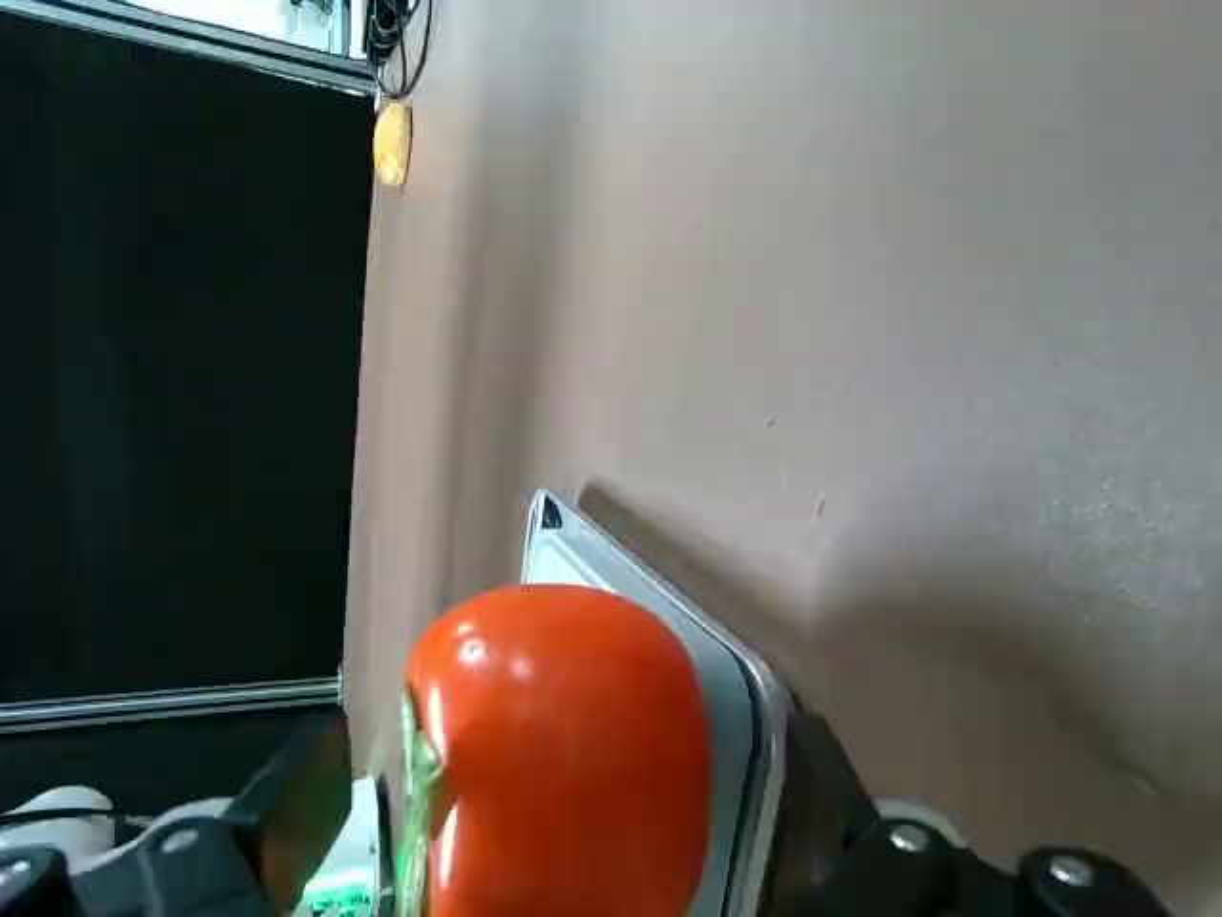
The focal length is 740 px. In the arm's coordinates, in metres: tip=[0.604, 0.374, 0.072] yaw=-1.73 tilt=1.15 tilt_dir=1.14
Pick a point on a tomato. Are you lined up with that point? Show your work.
Tomato: at (554, 757)
Going straight down, the gripper lands at: (572, 720)
Offset right in the image ≈ 0.012 m (measured parallel to the ground, though from here the point appears left of the landing spot)
Offset up in the image ≈ -0.004 m
Image right, in the arm's axes = (cos(yaw), sin(yaw)) = (cos(-1.73), sin(-1.73)) = (-0.159, -0.987)
Image up, in the arm's axes = (-sin(yaw), cos(yaw)) = (0.987, -0.159)
Move = offset right * image right + offset up * image up = 0.012 * (-0.159, -0.987) + (-0.004) * (0.987, -0.159) = (-0.006, -0.011) m
Goal = tip + move = (0.604, 0.374) + (-0.006, -0.011) = (0.598, 0.363) m
Length of the move = sqrt((-0.006)^2 + (-0.011)^2) = 0.013 m
Lined up (within 0.02 m)? 0.013 < 0.02, so yes
